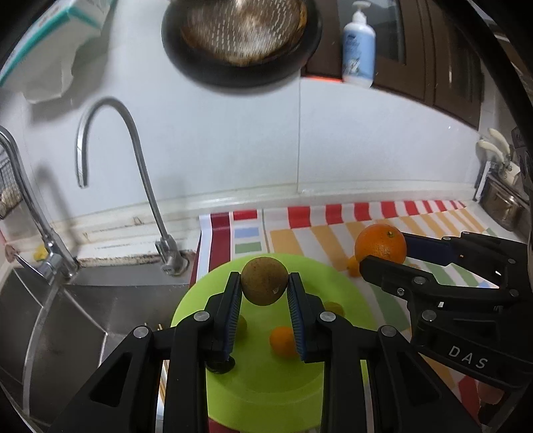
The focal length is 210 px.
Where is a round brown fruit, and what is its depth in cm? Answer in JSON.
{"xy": [263, 277], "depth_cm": 10.1}
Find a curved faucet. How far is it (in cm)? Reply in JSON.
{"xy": [175, 263], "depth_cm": 27.7}
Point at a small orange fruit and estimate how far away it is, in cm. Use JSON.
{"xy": [382, 241], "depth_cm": 11.9}
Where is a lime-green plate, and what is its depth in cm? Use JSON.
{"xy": [269, 393], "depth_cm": 14.4}
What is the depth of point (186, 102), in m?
0.25
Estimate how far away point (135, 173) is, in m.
0.30
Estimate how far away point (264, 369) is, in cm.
16.5
